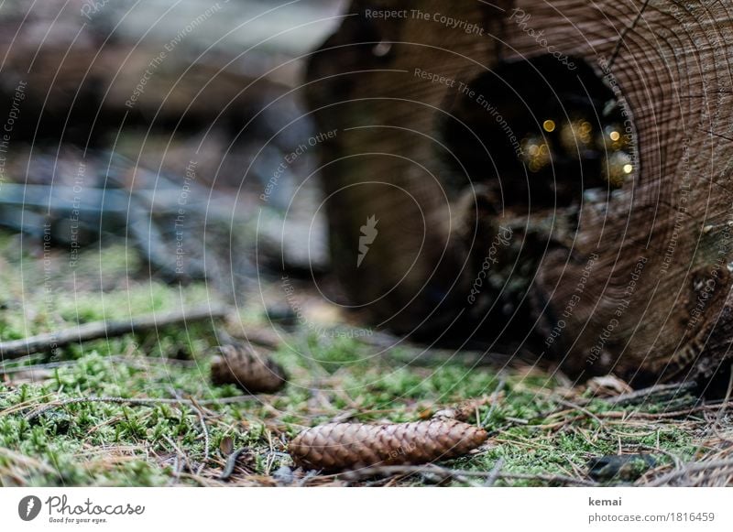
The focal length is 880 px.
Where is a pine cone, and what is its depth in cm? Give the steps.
Location: (382, 443)
Opposite edges: (289, 450), (486, 436)
Apparent size = √((486 − 289)² + (450 − 436)²) = 197 px
Actual size ≈ 11.5 cm
Depth = focal length × actual size ÷ apparent size = 880 × 11.5 ÷ 197 = 51.4 cm
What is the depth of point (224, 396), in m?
0.565
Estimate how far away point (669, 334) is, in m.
0.574
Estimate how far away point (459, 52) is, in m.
0.607
